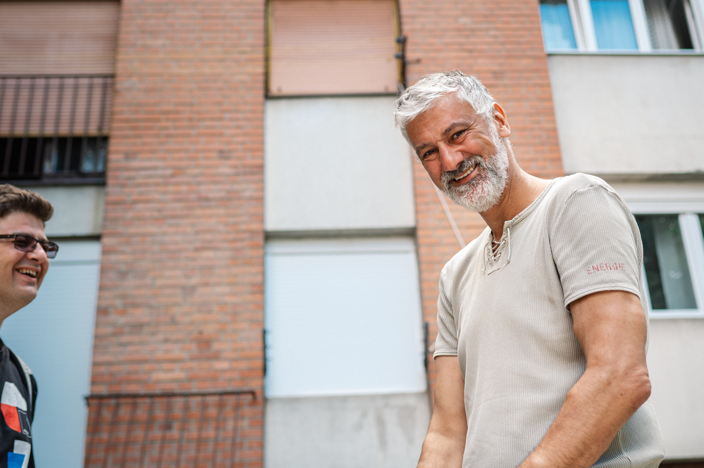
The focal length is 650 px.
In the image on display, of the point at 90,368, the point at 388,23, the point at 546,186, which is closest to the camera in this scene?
the point at 546,186

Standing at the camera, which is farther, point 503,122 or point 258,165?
point 258,165

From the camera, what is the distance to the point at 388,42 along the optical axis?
7.58 meters

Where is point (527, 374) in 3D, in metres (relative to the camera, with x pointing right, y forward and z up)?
(0.40, 1.49, -0.32)

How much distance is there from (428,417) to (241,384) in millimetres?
1765

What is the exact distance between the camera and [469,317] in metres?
1.75

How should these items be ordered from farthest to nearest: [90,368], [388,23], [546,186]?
[388,23] → [90,368] → [546,186]

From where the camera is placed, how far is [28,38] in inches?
301

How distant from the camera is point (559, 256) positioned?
58.9 inches

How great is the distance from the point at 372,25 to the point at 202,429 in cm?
479

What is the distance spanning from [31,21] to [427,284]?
5.51 metres

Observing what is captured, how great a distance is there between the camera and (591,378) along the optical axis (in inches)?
51.8

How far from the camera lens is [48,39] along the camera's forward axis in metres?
7.63

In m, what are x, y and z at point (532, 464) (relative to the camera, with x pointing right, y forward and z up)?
(0.36, 1.32, -0.46)

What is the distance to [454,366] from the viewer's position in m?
1.89

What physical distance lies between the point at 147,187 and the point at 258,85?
160cm

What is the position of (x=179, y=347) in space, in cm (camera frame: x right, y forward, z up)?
(-161, 631, -106)

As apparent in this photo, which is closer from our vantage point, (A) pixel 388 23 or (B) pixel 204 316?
(B) pixel 204 316

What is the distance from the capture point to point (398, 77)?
7342 millimetres

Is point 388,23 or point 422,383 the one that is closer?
point 422,383

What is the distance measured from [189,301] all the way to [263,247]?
0.89m

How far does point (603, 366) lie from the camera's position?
1.32 meters

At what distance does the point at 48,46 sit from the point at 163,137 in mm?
2006
